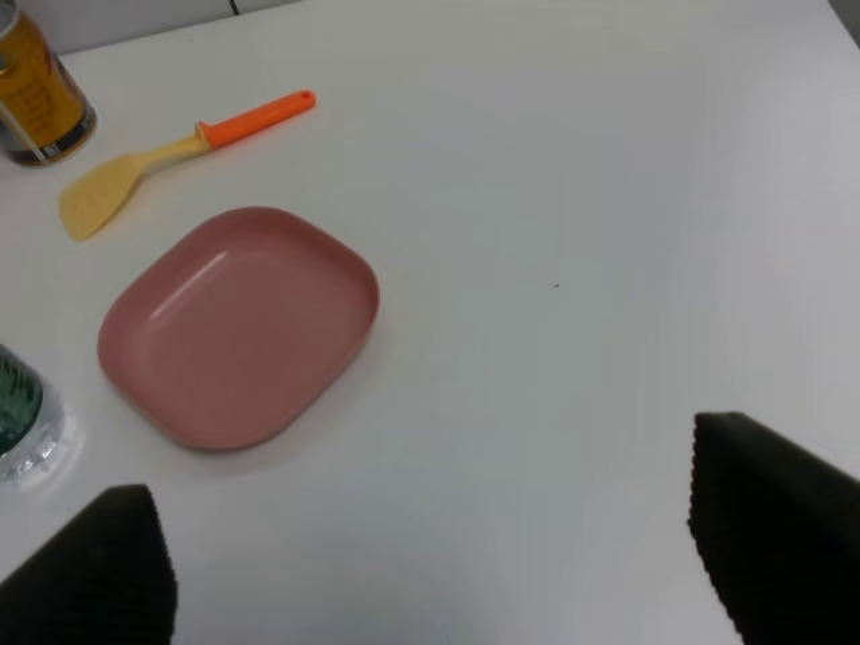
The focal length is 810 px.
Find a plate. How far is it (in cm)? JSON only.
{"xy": [238, 324], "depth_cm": 46.9}
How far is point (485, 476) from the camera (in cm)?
39.2
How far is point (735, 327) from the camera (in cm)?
42.7
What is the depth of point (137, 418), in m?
0.438
